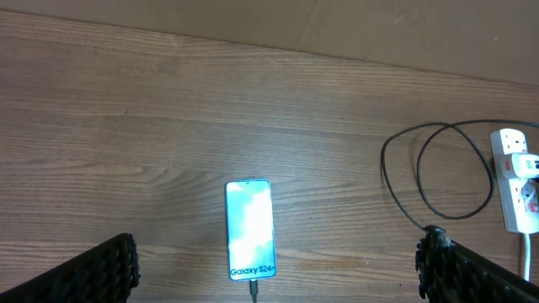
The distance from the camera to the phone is 46.4 cm.
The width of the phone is 7.5 cm.
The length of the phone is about 16.0 cm.
